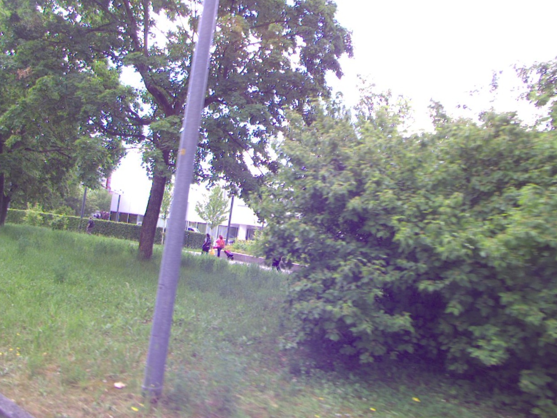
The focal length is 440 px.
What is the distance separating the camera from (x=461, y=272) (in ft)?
14.2

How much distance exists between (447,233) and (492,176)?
144 centimetres

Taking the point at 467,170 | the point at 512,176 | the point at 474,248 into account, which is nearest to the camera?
the point at 474,248

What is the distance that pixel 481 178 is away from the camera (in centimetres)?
527

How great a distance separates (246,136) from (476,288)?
44.0 feet

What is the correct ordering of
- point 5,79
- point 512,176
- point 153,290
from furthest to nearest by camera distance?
point 5,79 → point 153,290 → point 512,176

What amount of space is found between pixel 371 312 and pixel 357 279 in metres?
0.90

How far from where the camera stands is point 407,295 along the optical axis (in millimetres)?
5151

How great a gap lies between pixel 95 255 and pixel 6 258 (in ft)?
12.6

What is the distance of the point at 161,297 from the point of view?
26.2ft

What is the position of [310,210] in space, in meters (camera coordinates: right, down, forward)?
(0.42, 0.03, 5.93)

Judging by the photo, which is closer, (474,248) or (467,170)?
(474,248)

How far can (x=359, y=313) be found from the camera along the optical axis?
444 centimetres

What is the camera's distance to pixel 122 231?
131 ft

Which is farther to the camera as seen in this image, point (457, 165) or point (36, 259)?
point (36, 259)

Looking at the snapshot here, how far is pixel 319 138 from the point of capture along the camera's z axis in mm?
6432

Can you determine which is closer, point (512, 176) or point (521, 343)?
point (521, 343)

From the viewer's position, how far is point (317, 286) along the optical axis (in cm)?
552

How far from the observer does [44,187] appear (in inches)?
1010

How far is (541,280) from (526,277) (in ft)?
0.81

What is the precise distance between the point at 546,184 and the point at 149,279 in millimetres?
8283

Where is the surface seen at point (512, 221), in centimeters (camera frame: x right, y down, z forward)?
(232, 12, 439)

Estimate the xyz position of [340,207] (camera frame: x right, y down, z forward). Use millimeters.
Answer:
(755, -18, 5424)
